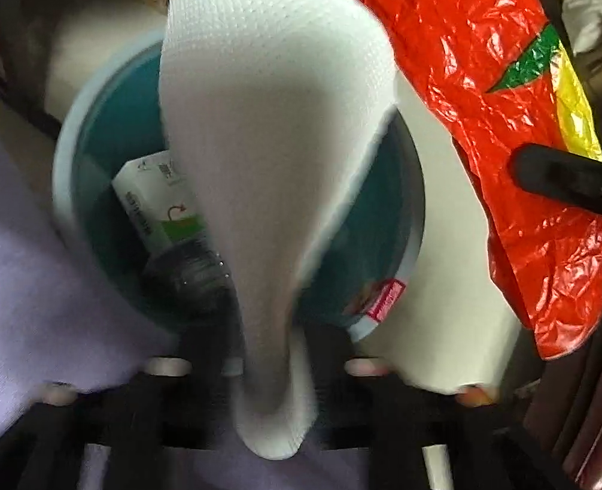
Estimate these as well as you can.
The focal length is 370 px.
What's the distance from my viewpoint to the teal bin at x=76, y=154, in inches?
6.7 in
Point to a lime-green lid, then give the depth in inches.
lime-green lid not visible
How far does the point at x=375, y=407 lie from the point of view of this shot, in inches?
2.8 in
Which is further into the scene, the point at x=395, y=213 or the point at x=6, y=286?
the point at x=395, y=213
